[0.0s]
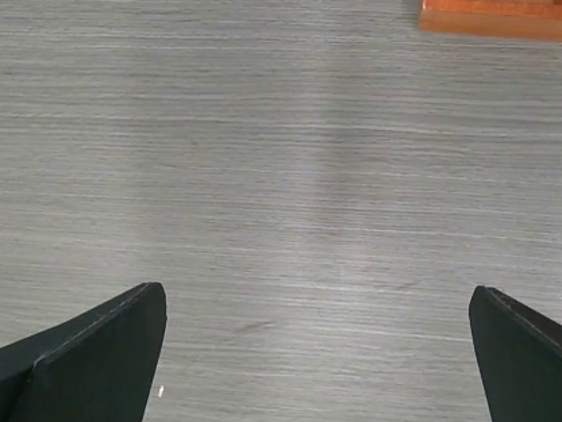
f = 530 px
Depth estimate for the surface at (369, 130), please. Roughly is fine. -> Approximately 33 cm.
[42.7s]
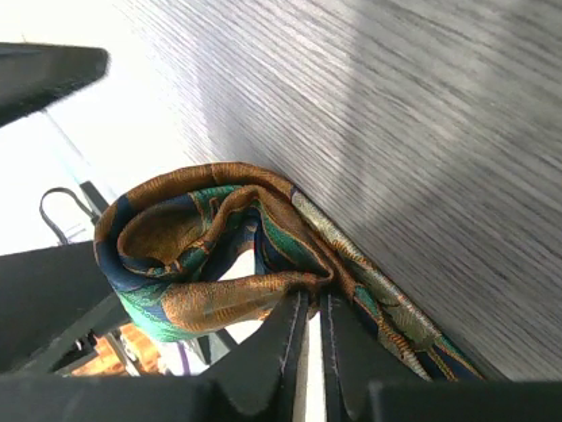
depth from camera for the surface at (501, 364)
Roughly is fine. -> Approximately 11 cm.
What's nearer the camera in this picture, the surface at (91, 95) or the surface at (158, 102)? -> The surface at (158, 102).
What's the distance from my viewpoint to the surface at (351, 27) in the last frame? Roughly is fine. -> Approximately 9 cm.
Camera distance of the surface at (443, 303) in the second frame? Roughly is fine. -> Approximately 11 cm.
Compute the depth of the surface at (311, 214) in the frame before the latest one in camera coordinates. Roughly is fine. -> Approximately 35 cm.
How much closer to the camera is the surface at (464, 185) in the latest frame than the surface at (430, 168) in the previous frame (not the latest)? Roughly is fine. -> 24 cm.
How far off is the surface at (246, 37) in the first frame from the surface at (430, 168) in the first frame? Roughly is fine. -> Approximately 14 cm.
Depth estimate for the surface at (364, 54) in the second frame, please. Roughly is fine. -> Approximately 9 cm.
